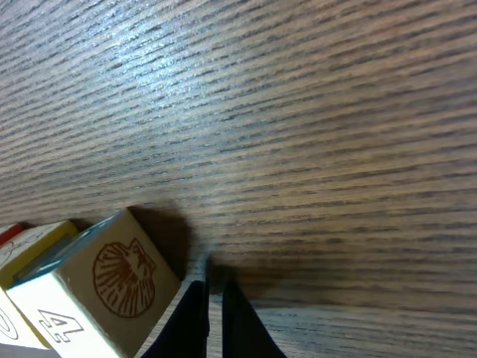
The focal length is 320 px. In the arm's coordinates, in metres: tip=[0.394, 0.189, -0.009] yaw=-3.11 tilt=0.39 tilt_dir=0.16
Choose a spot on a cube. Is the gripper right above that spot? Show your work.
Cube: at (93, 297)
Spot straight below the gripper: (220, 285)
Error right in the image ≈ -0.025 m
Error up in the image ≈ 0.010 m (measured parallel to the ground, though from here the point appears below the landing spot)
Image right, in the arm's axes = (cos(yaw), sin(yaw)) = (cos(-3.11), sin(-3.11)) = (-1.000, -0.032)
Image up, in the arm's axes = (-sin(yaw), cos(yaw)) = (0.032, -1.000)
Move = error right × image right + error up × image up = -0.025 × (-1.000, -0.032) + 0.010 × (0.032, -1.000) = (0.025, -0.009) m
Target = tip + move = (0.394, 0.189) + (0.025, -0.009) = (0.419, 0.180) m
Length of the move = √(0.025² + (-0.009)²) = 0.027 m
Lined up (within 0.02 m)? 0.027 ≥ 0.02, so no
